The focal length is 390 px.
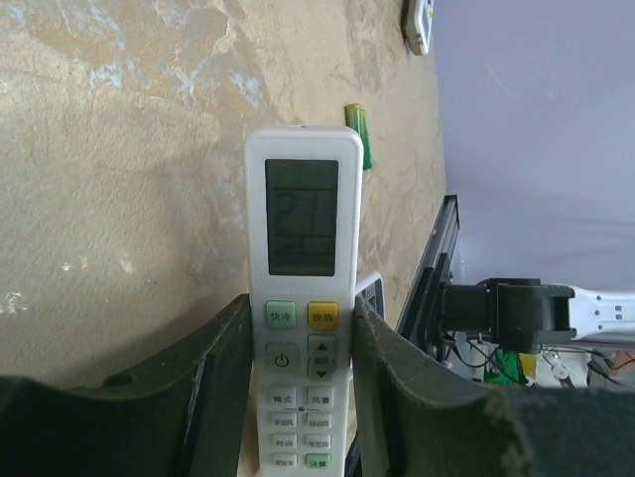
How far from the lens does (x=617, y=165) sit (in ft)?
2.019

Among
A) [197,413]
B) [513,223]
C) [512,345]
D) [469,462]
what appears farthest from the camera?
[513,223]

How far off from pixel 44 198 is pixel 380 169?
28.0cm

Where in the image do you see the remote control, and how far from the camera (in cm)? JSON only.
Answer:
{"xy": [302, 200], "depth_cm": 11.6}

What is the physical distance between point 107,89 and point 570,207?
750mm

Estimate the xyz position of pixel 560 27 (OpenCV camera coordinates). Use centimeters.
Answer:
(35.0, -31.7, 56.6)

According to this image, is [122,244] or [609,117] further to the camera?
[609,117]

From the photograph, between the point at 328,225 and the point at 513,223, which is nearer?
the point at 328,225

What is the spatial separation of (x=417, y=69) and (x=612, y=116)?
13.49 inches

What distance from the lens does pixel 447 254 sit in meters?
0.637

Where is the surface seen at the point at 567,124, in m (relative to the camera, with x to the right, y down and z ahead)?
(0.392, -0.188, 0.617)

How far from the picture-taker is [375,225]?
32.8 cm

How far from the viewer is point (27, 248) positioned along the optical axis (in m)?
0.091

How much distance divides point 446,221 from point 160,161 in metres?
0.585

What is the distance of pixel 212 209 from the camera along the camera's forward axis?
0.149 meters

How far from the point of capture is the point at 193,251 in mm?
139

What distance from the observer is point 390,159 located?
1.212ft

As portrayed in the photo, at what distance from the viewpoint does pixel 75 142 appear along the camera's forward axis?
102mm
